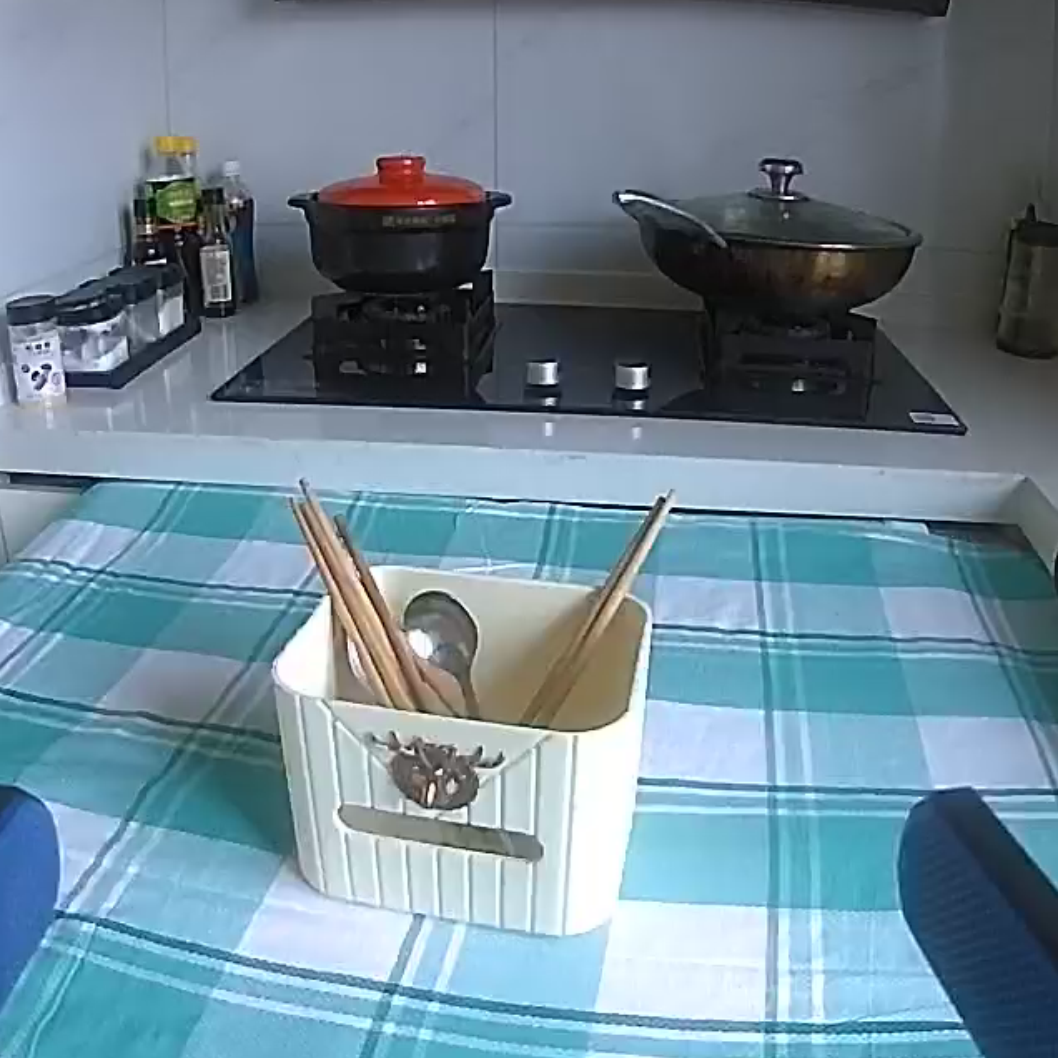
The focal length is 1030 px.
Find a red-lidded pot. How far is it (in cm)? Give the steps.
Pixel: (395, 227)
Edge pixels: (308, 224), (489, 224)
Apparent size = 489 - 308 = 181 px
Physical size ~ 20.2 cm
Depth = focal length * physical size / apparent size = 1030 * 20.2 / 181 = 115.0 cm
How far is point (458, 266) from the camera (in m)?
1.13
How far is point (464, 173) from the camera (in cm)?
136.3
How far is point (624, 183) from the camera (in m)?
1.34
